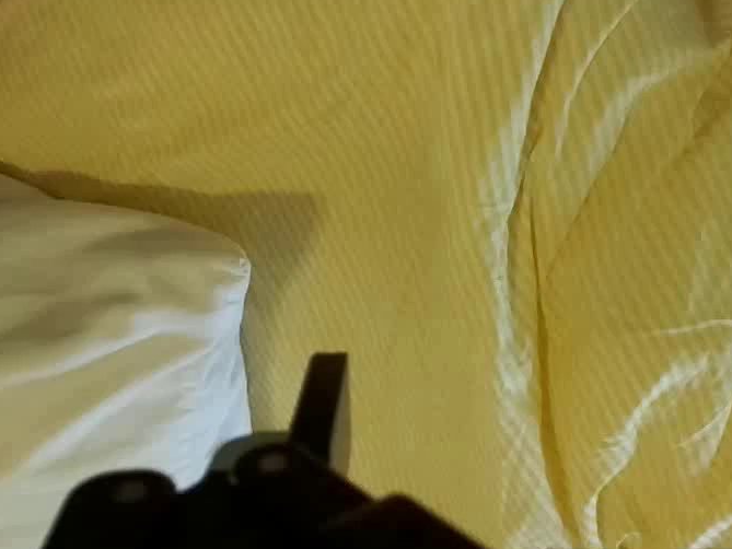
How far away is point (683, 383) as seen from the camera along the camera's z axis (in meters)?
0.463

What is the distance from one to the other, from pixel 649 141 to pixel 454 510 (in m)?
0.287

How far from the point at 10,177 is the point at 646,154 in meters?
0.406

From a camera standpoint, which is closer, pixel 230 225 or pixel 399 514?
pixel 399 514

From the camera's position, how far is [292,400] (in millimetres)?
602

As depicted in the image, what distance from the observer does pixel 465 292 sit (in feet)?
1.547

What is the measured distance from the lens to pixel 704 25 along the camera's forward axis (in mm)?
449

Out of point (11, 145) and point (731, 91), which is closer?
point (731, 91)

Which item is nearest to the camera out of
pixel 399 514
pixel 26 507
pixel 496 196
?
pixel 399 514

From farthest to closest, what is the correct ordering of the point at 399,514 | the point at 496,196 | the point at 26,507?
the point at 26,507 → the point at 496,196 → the point at 399,514

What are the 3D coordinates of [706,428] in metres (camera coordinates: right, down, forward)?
(0.208, 0.094, 0.477)

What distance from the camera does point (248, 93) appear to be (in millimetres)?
491

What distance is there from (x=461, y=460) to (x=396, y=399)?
6.0 centimetres

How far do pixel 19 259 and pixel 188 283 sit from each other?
0.108m

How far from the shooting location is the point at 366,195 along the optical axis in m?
0.491

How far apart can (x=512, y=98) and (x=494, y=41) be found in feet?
0.104

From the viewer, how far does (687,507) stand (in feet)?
1.658

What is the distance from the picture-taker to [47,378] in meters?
0.475

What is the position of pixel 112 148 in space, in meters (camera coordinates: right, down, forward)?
(-0.165, -0.083, 0.538)

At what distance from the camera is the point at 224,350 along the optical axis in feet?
1.683

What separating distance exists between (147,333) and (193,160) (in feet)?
0.397

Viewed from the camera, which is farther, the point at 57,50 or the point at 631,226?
the point at 57,50

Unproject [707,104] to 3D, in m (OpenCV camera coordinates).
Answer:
(0.196, -0.098, 0.449)
